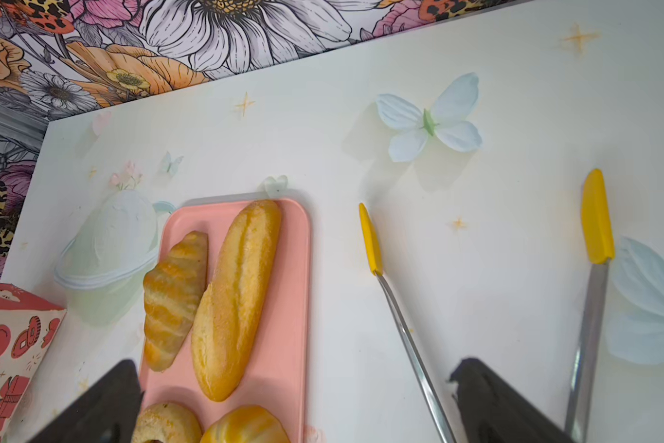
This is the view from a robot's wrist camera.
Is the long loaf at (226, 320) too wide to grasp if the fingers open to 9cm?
no
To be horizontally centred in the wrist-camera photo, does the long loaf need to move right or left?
right
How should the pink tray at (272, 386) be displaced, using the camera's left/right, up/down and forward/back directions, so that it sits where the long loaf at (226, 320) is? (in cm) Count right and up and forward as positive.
-4.6, 6.5, -0.3
